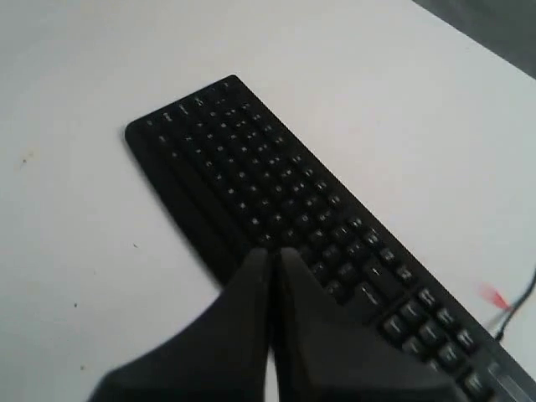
Query: For the next grasp on the keyboard at column 239, row 183, shift left or shift right?
Result: left
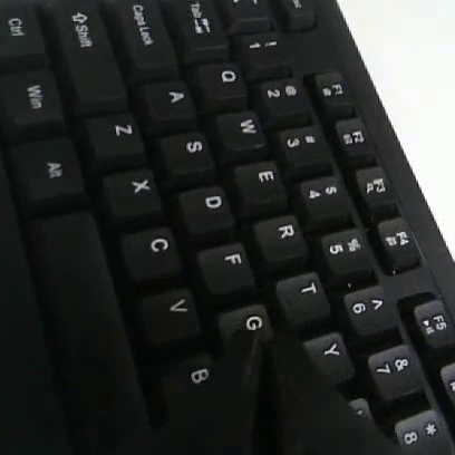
Query: For the next grasp on the keyboard at column 171, row 175, shift left or shift right?
Result: left
